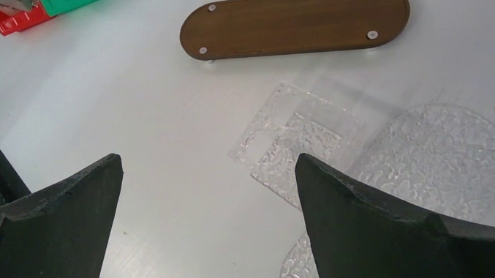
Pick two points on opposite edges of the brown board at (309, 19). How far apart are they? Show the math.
Physical size ≈ 30.4 cm
Opposite edges: (181, 33), (408, 10)
Apparent size = √((408 - 181)² + (33 - 10)²) = 228 px
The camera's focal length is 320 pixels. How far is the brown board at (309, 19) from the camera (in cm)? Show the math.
Distance = focal length × physical size / apparent size = 320 × 30.4 / 228 = 42.7 cm
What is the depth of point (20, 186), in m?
0.516
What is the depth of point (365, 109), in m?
0.377
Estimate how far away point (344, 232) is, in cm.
9.7
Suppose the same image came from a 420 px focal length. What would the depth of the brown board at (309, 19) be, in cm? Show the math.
Distance = focal length × physical size / apparent size = 420 × 30.4 / 228 = 56.0 cm
